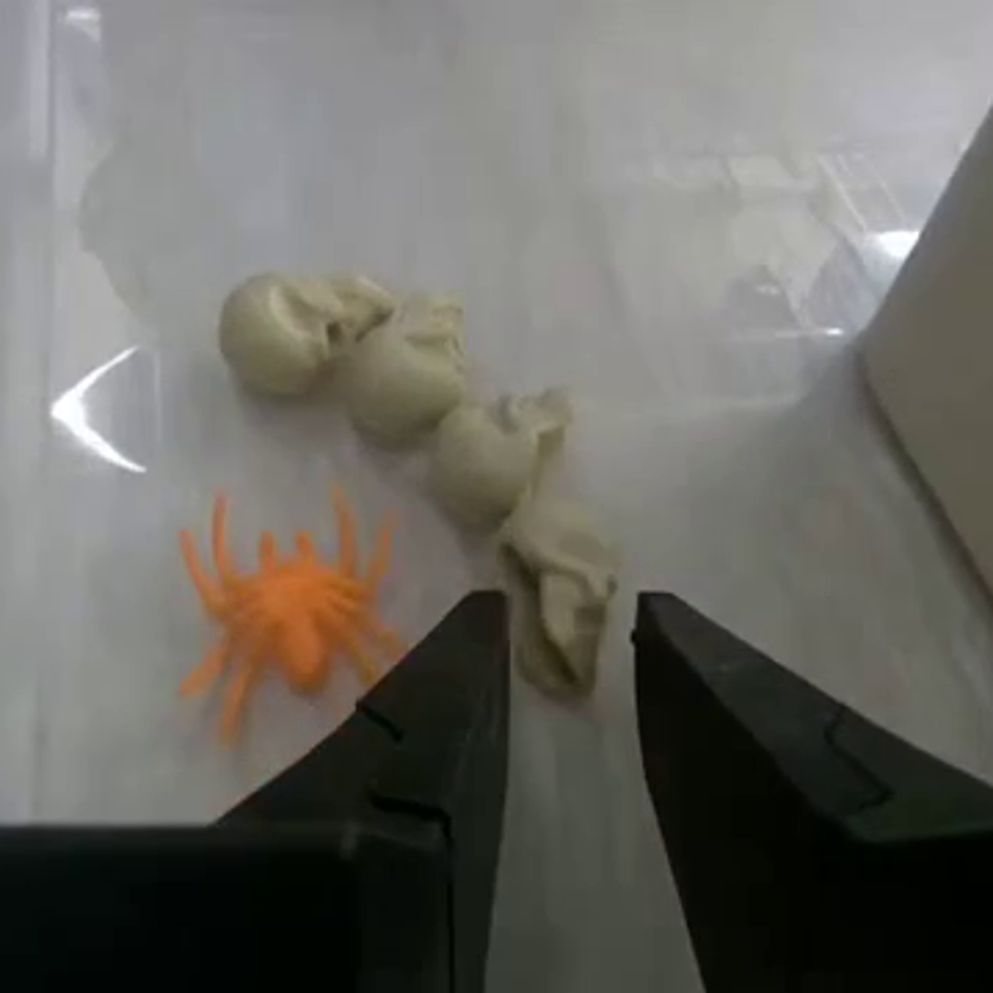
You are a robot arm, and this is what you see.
Input: Robot: what's my move to the orange spider in my own frame, on all axes? [centimetres]
Output: Left: 3.6 cm, up: 0.5 cm, forward: 0.1 cm
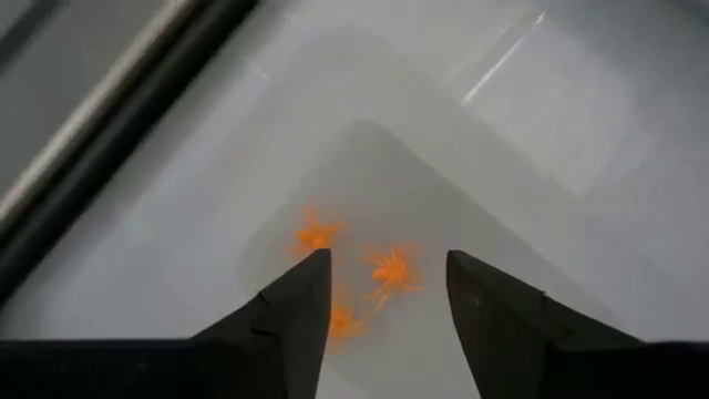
Input: Robot: what's my move to the orange spider at (394,272) in my own frame, on all axes? [centimetres]
Output: Right: 0.8 cm, down: 3.5 cm, forward: 5.5 cm
